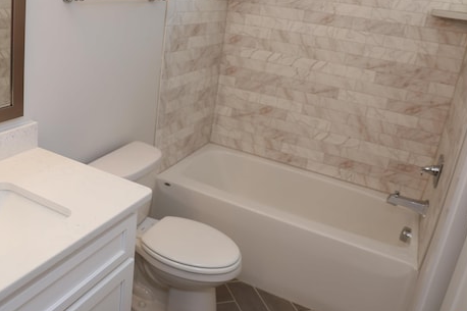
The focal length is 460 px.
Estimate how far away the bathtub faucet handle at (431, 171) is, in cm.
213.5
